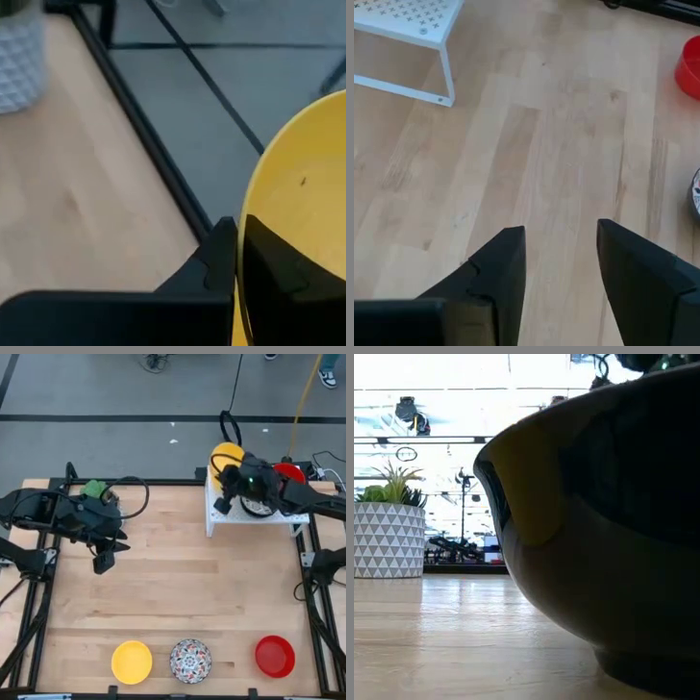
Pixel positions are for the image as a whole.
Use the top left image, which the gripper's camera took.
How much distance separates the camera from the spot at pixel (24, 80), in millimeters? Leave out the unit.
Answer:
386
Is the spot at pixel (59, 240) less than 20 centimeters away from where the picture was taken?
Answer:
No.
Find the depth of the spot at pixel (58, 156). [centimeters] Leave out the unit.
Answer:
39.6
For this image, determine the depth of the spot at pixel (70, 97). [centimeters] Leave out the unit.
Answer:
46.0
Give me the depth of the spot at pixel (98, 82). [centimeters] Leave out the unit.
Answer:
49.5
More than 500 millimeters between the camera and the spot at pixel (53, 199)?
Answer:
No.
